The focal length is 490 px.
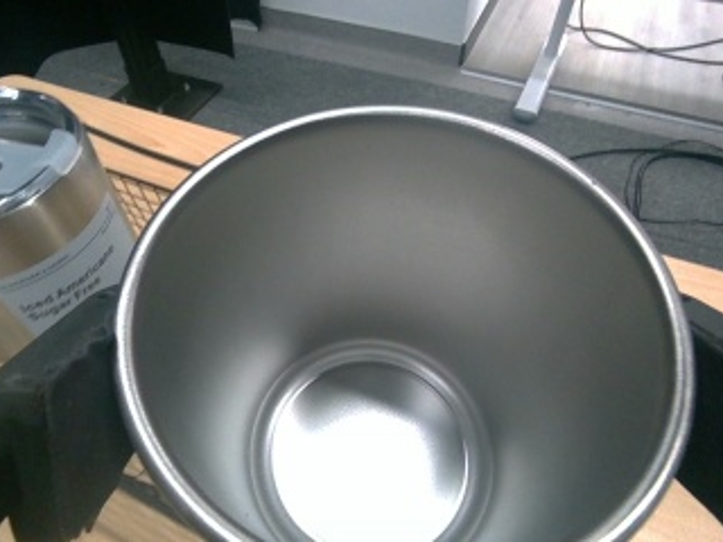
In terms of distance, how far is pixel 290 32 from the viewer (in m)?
1.801

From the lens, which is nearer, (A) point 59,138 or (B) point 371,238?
(B) point 371,238

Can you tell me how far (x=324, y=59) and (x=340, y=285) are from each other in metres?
1.751

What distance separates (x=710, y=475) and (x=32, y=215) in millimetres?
203

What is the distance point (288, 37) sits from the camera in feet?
5.864

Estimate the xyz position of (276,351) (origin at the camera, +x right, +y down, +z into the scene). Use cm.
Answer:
(-1.9, 1.8, 10.8)

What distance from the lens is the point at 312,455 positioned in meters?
0.106

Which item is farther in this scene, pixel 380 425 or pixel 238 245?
pixel 380 425

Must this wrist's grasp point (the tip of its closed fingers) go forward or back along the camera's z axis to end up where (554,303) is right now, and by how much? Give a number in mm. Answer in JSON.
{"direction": "back", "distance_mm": 22}

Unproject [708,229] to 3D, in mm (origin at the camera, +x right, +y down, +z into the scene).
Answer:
(859, -104, 1248)

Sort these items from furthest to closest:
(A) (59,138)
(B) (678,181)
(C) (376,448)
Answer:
(B) (678,181), (A) (59,138), (C) (376,448)

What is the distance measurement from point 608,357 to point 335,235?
53 millimetres

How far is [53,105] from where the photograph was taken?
0.197m

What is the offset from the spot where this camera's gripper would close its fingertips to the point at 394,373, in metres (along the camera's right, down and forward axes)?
(0.004, 0.019, 0.009)

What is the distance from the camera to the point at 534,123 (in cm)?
149.6

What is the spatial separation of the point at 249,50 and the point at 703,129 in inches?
58.09

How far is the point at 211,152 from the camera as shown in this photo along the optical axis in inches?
17.03

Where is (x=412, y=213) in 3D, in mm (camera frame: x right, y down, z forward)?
(10, -11, 98)

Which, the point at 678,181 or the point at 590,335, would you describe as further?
the point at 678,181

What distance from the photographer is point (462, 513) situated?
0.099m

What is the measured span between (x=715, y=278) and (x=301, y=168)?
0.368 meters

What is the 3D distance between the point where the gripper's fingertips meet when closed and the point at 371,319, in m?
0.006

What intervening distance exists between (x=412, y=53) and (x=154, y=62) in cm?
84.4

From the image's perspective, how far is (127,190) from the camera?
1.288ft

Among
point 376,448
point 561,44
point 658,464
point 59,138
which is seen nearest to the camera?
point 658,464

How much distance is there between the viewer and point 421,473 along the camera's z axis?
10.4 centimetres

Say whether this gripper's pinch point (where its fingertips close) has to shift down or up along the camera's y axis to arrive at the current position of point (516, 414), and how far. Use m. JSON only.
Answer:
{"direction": "down", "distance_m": 0.022}
